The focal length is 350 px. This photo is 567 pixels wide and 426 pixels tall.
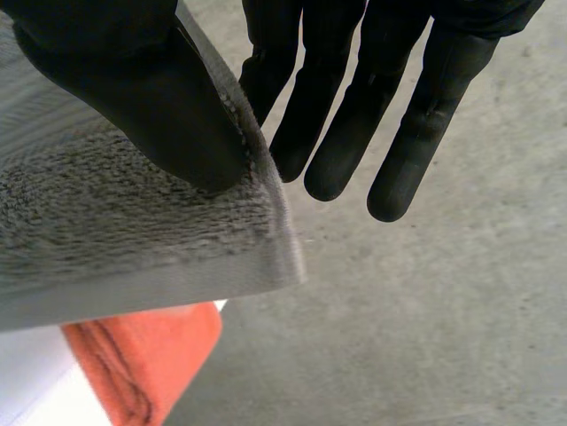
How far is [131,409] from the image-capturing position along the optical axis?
15.42 inches

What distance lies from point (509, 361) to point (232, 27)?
35.64 inches

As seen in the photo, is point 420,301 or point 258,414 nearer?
point 420,301

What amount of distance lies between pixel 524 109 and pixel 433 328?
477 mm

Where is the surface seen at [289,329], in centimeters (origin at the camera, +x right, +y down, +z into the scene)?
(2.1, 29.3, 85.6)

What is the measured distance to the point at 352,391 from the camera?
0.88 meters

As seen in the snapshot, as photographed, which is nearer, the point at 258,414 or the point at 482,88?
the point at 482,88

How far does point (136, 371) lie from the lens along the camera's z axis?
0.38m

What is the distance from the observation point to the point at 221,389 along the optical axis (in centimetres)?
97.5

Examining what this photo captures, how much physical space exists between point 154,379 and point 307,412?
0.68 m

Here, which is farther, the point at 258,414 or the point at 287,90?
the point at 258,414

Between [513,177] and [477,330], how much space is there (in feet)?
1.11

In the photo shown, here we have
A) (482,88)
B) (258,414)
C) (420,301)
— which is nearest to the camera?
(482,88)

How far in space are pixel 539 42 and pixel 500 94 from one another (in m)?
0.09

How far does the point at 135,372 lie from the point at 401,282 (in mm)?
563

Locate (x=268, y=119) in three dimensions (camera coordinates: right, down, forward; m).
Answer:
(-0.023, -0.181, 0.699)

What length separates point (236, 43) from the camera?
66.3cm

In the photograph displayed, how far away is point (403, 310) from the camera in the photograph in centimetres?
77.3

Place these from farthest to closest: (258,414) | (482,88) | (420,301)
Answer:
(258,414) > (420,301) > (482,88)

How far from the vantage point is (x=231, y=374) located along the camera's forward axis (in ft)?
3.11

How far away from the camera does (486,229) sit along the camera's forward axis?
67.7 centimetres

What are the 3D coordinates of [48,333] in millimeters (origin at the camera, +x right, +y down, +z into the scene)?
(-248, 131, 368)

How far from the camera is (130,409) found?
1.285 ft
